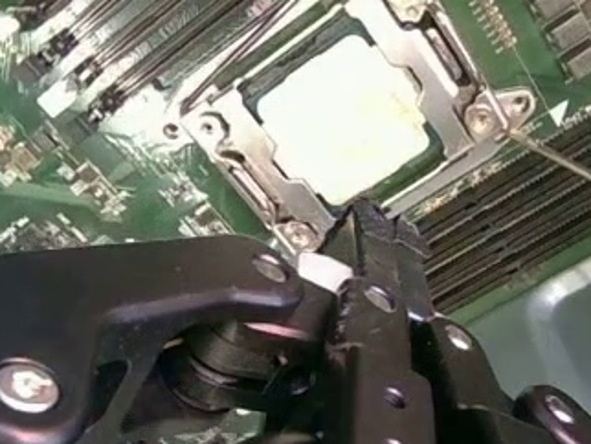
<question>I'd like the distance from the camera to point (x=412, y=15). Give it in millimeters.</question>
<answer>214 millimetres.</answer>
<question>Report the depth value at point (x=151, y=88). Give it in millimeters.</question>
<answer>228 millimetres.</answer>
<question>Give the depth of point (x=296, y=156) relative to the camera. Give it in millimeters.</question>
<answer>229 millimetres.</answer>
<question>Check the photo: how much farther is point (x=274, y=2) than point (x=155, y=250), in millimeters?</question>
<answer>113 millimetres.</answer>
<question>From the camera's point of view, which is nearer: point (x=329, y=98) or point (x=479, y=301)?</question>
<answer>Point (x=329, y=98).</answer>
